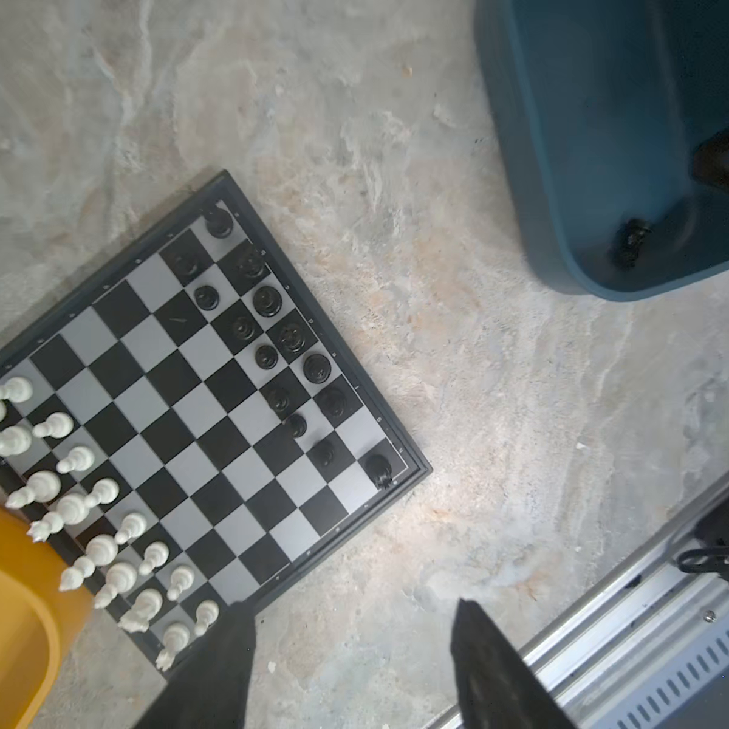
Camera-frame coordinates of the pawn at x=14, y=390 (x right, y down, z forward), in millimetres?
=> [-227, 1, 274]
